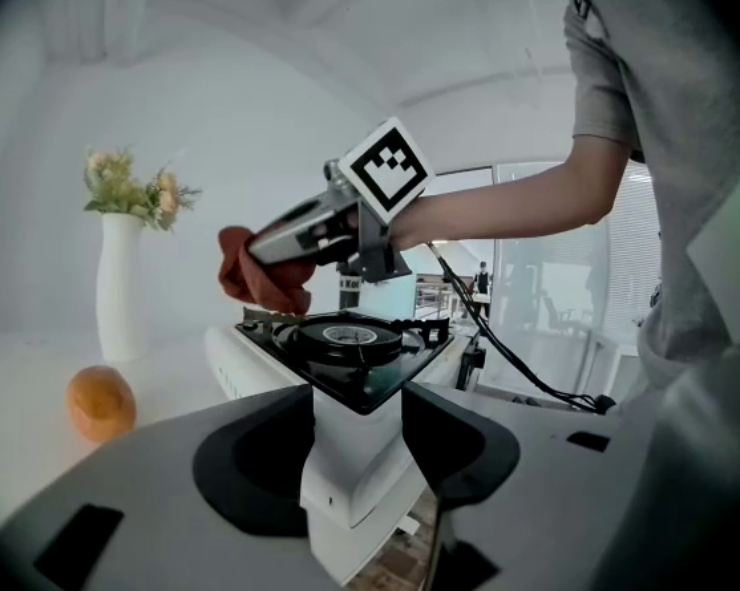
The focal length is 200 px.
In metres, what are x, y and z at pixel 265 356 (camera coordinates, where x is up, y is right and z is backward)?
(-0.055, -0.092, -0.161)

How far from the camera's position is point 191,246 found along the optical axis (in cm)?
70.3

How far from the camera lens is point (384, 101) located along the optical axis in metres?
1.72

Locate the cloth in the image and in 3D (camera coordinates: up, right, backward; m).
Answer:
[265,274], at (0.022, -0.111, -0.195)

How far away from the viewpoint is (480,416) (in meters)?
0.07

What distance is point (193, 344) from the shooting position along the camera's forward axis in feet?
2.44

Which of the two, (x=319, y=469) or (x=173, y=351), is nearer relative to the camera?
(x=319, y=469)

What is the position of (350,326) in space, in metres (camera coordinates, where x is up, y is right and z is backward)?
(-0.045, -0.029, -0.290)

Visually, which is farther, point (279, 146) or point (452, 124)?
point (452, 124)

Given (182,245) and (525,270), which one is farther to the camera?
(525,270)

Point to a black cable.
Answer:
(520, 369)

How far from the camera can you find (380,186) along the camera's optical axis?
0.495ft

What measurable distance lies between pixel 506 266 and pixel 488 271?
433mm

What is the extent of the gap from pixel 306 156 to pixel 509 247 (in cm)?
208.7

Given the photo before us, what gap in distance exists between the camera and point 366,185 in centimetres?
14.7

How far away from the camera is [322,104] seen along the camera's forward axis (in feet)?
3.59

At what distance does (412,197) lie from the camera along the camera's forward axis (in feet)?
0.54

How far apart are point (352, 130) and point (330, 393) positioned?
1.90 m

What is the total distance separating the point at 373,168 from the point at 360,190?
0.069ft
